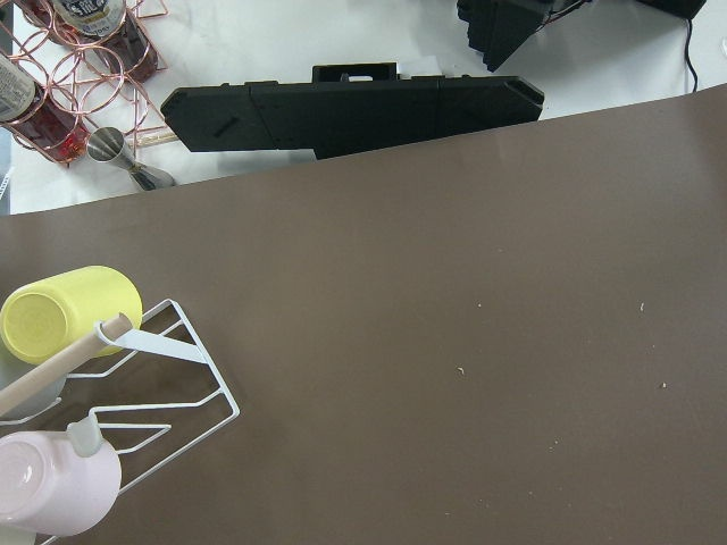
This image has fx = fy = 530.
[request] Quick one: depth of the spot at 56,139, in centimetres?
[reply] 63.1 centimeters.
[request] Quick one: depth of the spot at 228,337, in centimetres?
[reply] 51.1 centimeters.
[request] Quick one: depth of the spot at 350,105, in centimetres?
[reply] 53.3 centimeters.
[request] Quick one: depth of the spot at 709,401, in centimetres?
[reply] 46.2 centimeters.
